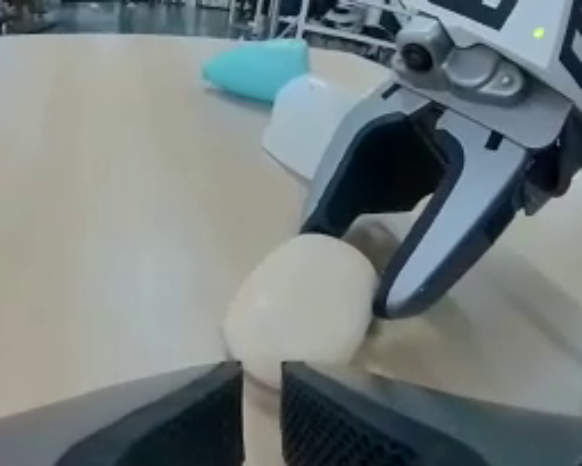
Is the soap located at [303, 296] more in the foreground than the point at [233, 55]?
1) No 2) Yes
2
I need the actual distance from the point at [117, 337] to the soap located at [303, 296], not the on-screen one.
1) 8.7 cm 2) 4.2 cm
1
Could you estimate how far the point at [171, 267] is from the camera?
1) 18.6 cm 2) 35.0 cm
1
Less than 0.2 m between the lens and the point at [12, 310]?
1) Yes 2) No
1
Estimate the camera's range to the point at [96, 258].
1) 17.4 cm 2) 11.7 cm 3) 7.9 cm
1
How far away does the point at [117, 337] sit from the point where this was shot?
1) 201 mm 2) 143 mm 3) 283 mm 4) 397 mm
2
